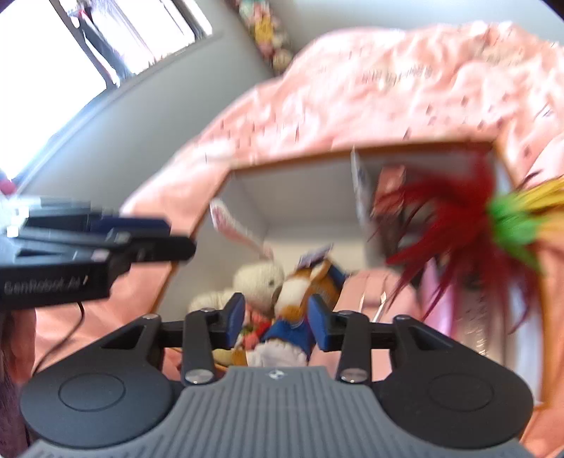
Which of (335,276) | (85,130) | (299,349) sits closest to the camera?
(299,349)

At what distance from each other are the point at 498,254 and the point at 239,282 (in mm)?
215

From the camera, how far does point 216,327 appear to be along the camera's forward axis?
93 millimetres

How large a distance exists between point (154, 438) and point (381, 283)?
21.2 centimetres

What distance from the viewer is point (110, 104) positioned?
1114 mm

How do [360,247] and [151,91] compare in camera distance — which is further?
[151,91]

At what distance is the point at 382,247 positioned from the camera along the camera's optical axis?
24.3cm

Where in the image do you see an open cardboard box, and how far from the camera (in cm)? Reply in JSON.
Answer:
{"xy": [293, 164], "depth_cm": 27.5}

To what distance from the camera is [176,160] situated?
57.2cm

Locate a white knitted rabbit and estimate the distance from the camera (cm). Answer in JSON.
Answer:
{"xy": [259, 278], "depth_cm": 24.4}

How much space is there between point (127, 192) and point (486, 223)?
5.035 ft

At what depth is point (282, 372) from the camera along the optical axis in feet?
0.181

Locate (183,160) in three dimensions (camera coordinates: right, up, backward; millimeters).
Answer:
(-212, 172, -547)

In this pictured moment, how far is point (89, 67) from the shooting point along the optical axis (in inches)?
40.86

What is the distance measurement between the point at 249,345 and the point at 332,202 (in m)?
0.184

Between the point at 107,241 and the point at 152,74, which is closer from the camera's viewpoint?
the point at 107,241

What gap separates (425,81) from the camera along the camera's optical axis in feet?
1.393

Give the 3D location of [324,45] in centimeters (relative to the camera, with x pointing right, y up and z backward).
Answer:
(20.0, 82.2, -90.5)

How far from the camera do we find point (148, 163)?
53.71 inches
